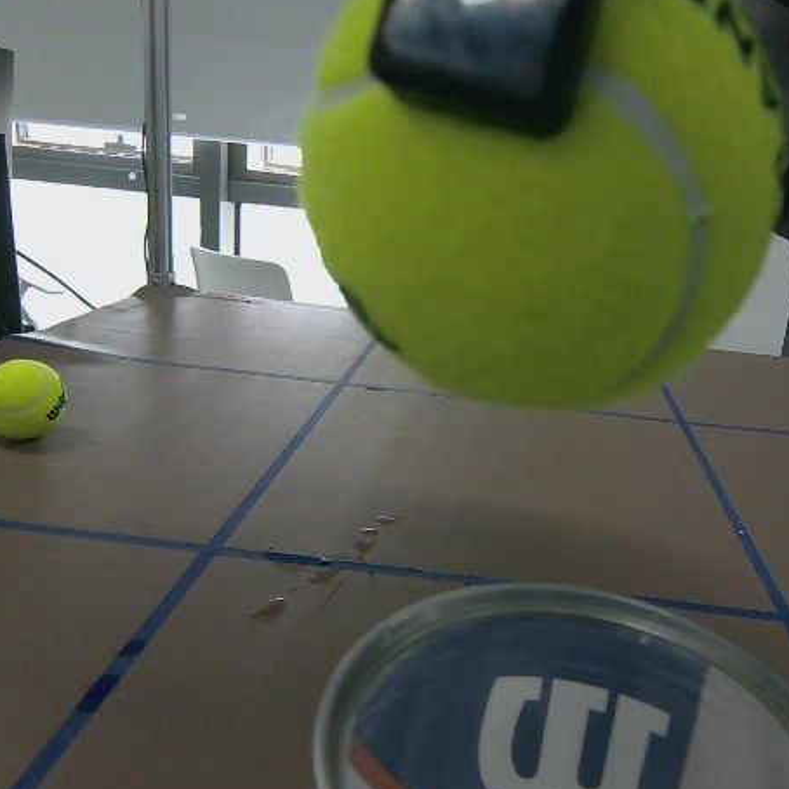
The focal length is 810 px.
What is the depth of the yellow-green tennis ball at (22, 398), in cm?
69.6
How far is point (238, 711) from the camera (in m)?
0.412
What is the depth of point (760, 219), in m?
0.102
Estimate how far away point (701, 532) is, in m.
0.669
